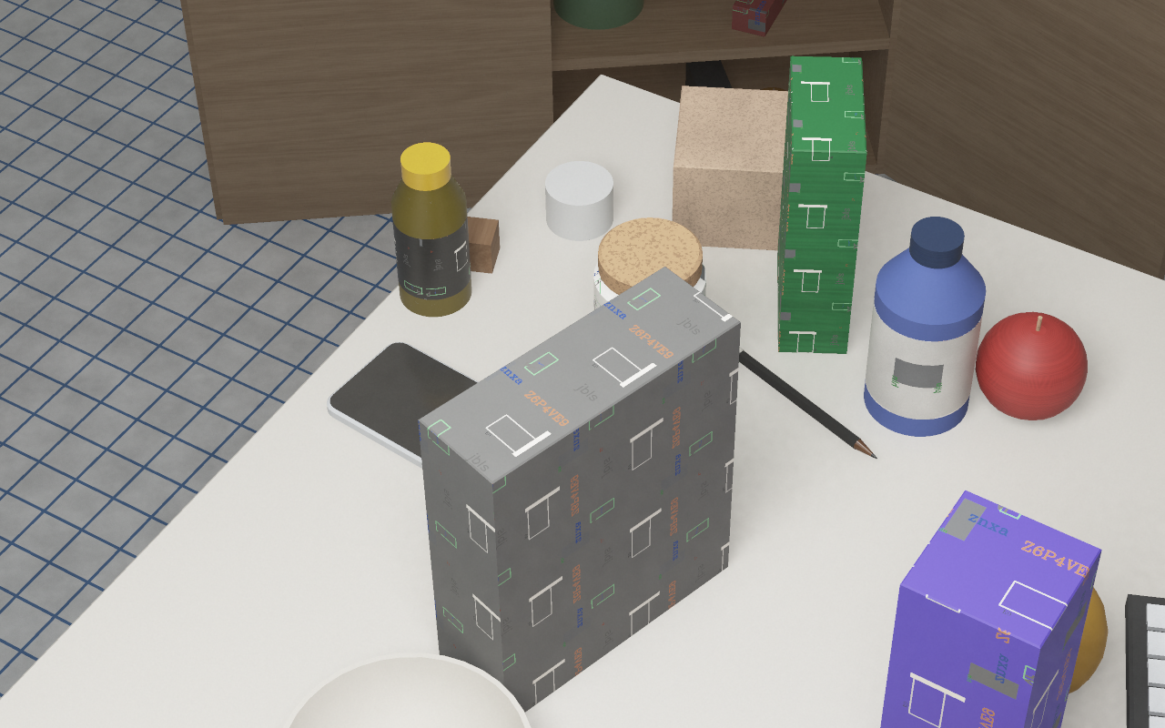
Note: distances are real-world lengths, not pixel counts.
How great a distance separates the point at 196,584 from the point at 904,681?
0.423m

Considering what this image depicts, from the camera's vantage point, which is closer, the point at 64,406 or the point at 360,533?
the point at 360,533

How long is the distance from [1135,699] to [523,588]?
334 mm

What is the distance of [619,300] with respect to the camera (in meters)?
1.168

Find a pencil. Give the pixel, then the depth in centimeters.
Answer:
(804,403), 137.5 centimeters

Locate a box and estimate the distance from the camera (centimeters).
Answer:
(583,486), 113.9 centimeters

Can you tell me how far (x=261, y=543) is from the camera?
1.311 m

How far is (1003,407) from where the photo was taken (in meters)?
1.351

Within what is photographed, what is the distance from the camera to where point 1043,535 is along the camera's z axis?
1.065 meters

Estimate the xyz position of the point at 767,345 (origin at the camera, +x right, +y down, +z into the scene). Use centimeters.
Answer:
(11.5, -1.2, 142.0)

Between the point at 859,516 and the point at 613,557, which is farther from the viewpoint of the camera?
the point at 859,516

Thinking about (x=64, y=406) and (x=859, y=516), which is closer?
(x=859, y=516)

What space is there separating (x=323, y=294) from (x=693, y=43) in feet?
1.800

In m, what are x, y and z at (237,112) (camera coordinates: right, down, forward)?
(-0.419, -0.306, 2.773)

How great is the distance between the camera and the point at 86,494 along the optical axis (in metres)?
2.582

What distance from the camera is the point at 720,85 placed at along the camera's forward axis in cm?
299.5

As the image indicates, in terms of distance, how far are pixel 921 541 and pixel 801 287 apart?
17.5 cm

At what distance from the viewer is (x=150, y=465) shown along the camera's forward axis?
261.3 centimetres

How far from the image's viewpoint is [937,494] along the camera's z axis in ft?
4.368
